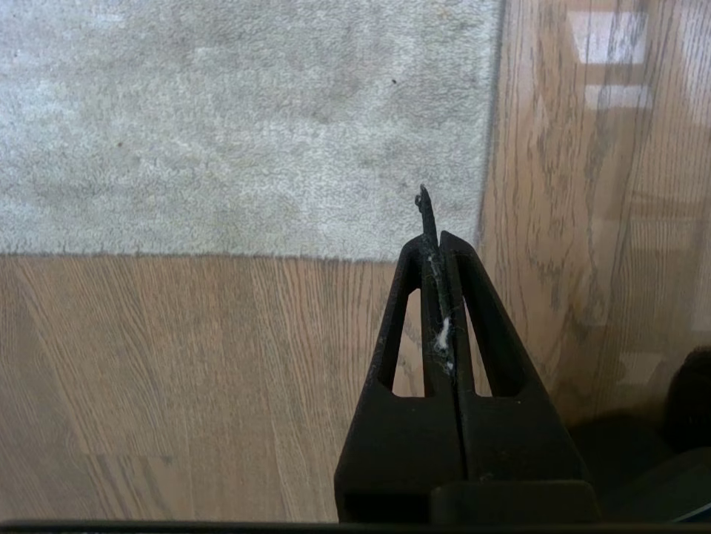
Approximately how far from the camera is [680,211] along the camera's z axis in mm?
441

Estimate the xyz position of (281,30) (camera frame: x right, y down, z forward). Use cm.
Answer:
(-6.0, -19.6, 40.7)

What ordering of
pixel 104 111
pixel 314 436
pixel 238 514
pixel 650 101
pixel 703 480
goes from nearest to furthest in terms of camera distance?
1. pixel 703 480
2. pixel 650 101
3. pixel 104 111
4. pixel 314 436
5. pixel 238 514

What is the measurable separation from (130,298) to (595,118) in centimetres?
50.7

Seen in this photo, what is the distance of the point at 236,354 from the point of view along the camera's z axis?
0.56 meters

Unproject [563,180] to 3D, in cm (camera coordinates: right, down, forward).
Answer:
(19.9, -8.2, 44.3)

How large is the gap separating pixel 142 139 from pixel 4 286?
0.856ft

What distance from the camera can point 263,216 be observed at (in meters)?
0.47

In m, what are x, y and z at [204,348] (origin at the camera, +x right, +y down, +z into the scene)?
(-0.170, 0.092, 0.559)

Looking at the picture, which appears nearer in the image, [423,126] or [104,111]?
[423,126]

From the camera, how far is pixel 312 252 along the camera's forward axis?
47.7 cm

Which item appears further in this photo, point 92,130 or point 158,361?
point 158,361

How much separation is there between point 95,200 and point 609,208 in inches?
19.77

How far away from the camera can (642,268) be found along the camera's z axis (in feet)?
1.54

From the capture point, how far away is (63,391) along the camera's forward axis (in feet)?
2.05

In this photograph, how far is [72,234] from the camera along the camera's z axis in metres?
0.51

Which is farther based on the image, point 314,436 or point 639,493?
point 314,436

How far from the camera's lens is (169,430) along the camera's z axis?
624 millimetres

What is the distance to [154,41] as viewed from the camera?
42.3cm

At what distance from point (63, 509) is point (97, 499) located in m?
0.06

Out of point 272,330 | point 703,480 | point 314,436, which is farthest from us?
point 314,436

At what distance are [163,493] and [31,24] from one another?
0.57 metres

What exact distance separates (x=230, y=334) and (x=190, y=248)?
109 millimetres
